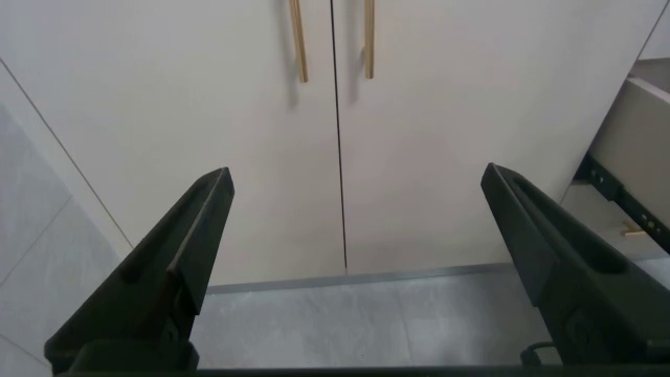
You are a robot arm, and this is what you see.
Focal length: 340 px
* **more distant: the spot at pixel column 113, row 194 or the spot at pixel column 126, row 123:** spot at pixel column 113, row 194
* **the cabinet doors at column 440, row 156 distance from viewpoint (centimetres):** 50
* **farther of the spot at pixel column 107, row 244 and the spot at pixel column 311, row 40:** spot at pixel column 107, row 244
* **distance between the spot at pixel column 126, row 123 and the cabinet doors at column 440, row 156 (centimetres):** 43
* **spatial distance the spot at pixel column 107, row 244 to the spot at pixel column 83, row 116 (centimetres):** 26
